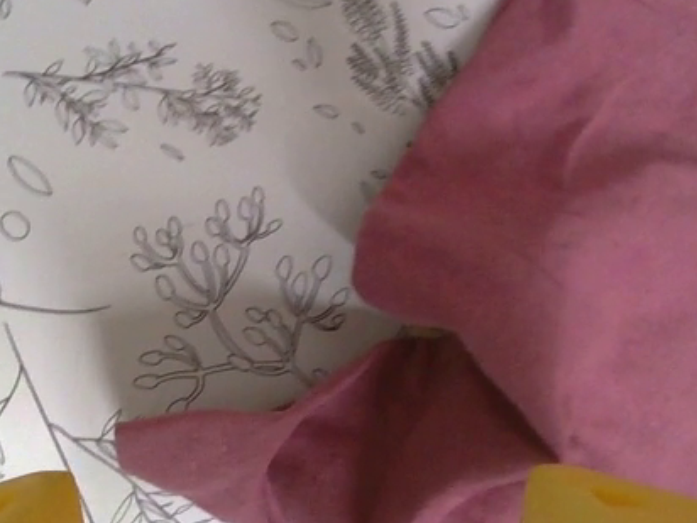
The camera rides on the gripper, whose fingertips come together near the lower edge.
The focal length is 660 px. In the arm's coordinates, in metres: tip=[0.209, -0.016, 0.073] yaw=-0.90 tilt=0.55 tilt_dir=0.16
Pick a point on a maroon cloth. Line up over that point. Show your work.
Maroon cloth: at (601, 212)
Spot straight below the gripper: (236, 424)
Offset right in the picture ≈ 0.094 m
Offset up in the picture ≈ 0.046 m
Picture right, in the arm's axes = (cos(yaw), sin(yaw)) = (cos(-0.90), sin(-0.90)) = (0.622, -0.783)
Picture up, in the arm's axes = (-sin(yaw), cos(yaw)) = (0.783, 0.622)
Move = offset right × picture right + offset up × picture up = 0.094 × (0.622, -0.783) + 0.046 × (0.783, 0.622) = (0.094, -0.045) m
New position = tip + move = (0.209, -0.016) + (0.094, -0.045) = (0.303, -0.061) m
Distance to move = √(0.094² + (-0.045)²) = 0.104 m
Lined up before the move (within 0.02 m)? 0.104 ≥ 0.02, so no
